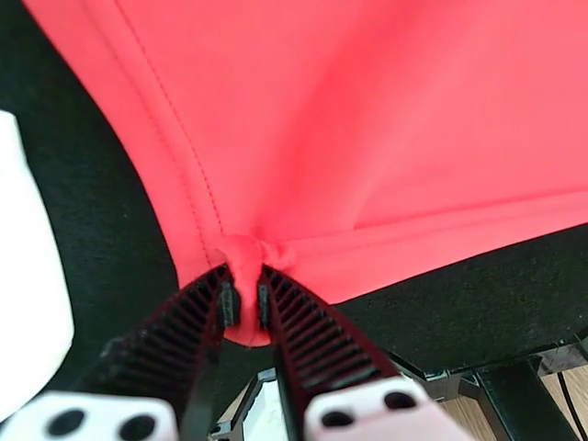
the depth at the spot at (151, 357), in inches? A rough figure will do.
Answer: 3 in
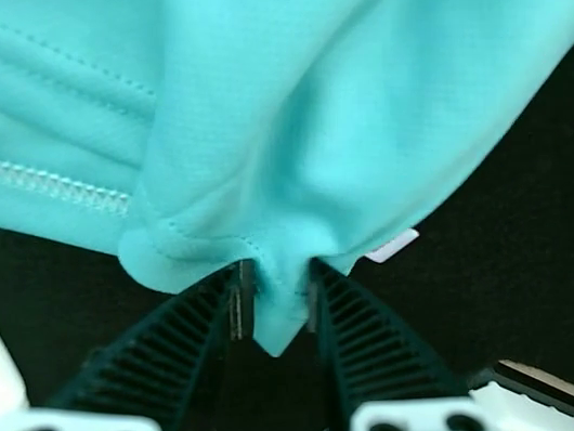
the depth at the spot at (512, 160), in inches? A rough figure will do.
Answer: 6 in
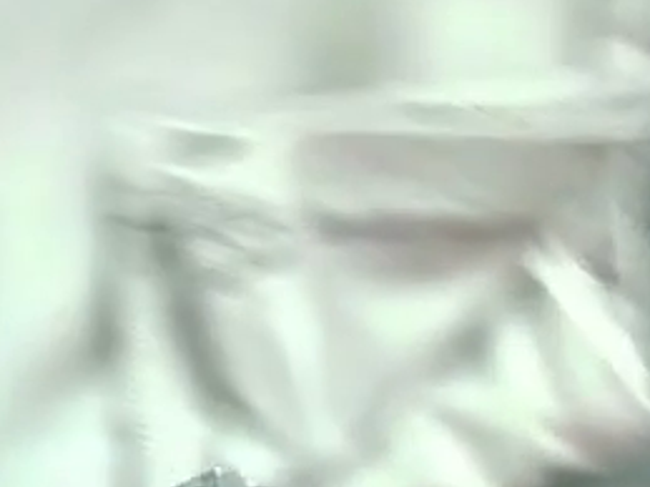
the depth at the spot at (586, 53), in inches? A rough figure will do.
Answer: 8 in
